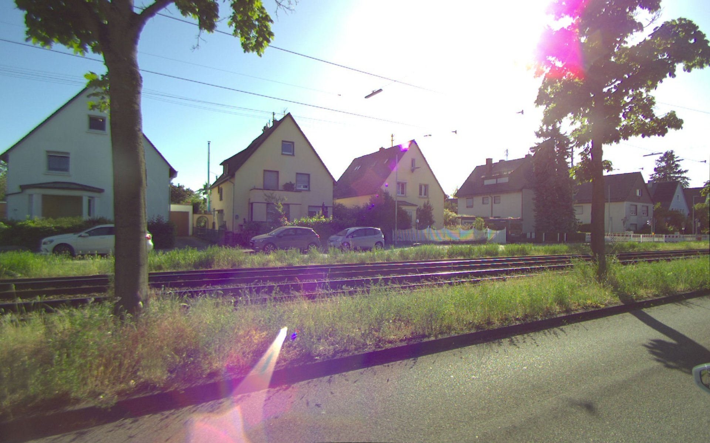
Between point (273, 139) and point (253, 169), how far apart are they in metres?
3.03

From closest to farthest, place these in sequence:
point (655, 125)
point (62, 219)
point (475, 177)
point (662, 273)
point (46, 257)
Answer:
point (662, 273) → point (655, 125) → point (46, 257) → point (62, 219) → point (475, 177)

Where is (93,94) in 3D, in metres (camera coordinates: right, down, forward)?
(-2.96, -1.39, 4.07)

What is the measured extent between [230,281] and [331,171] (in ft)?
84.5

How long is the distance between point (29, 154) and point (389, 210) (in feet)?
79.6

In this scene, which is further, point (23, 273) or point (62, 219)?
point (62, 219)

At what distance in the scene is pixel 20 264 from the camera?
9.67 meters

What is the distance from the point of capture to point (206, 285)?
7985 millimetres

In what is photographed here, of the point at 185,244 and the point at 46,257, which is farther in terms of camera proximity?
the point at 185,244

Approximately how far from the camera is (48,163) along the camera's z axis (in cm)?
2335

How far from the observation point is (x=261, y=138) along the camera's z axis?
30.1 m

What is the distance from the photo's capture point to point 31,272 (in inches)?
368

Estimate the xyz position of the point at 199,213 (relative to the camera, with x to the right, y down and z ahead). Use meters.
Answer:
(-20.38, -1.31, 46.79)

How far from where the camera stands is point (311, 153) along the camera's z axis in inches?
1275

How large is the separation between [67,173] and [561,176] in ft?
156

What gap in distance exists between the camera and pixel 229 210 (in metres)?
30.1

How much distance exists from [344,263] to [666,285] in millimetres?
8967

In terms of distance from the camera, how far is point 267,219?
81.5 feet

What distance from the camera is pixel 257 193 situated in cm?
2876

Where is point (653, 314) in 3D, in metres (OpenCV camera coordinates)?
(5.14, 1.51, 6.32)

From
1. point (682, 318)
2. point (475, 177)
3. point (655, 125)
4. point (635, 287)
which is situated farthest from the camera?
point (475, 177)

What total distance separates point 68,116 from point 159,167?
5927mm

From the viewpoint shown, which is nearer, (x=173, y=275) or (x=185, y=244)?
(x=173, y=275)
